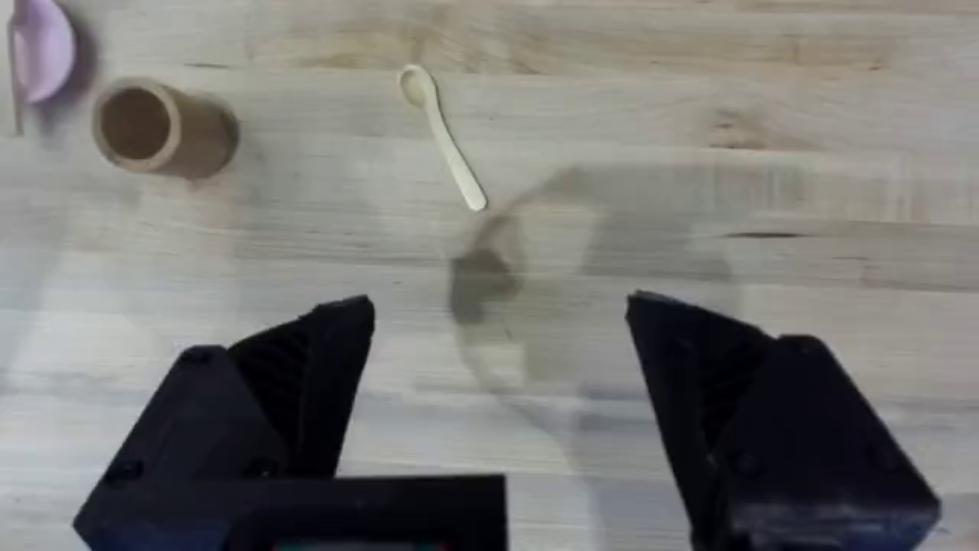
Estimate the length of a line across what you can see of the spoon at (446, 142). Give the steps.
Physical size ≈ 11.2 cm
Edges: (407, 65), (480, 210)
Apparent size = √((480 - 407)² + (210 - 65)²) = 162 px
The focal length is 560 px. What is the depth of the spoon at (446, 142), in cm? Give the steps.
Depth = focal length · physical size / apparent size = 560 · 11.2 / 162 = 38.7 cm
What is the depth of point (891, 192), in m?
0.384
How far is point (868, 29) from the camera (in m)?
0.374
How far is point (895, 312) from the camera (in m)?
0.391
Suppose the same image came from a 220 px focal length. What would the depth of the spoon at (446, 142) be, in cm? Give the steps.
Depth = focal length · physical size / apparent size = 220 · 11.2 / 162 = 15.2 cm
